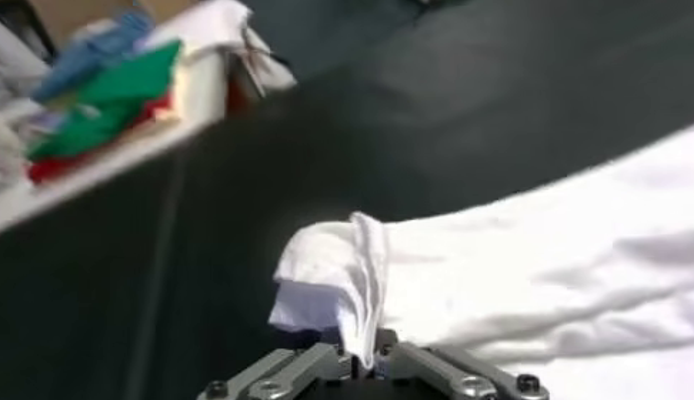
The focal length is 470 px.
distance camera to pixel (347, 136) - 444 millimetres
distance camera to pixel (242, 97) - 1128 millimetres
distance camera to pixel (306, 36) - 2930 millimetres
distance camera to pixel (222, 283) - 372 millimetres
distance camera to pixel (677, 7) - 388 millimetres
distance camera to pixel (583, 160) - 316 millimetres
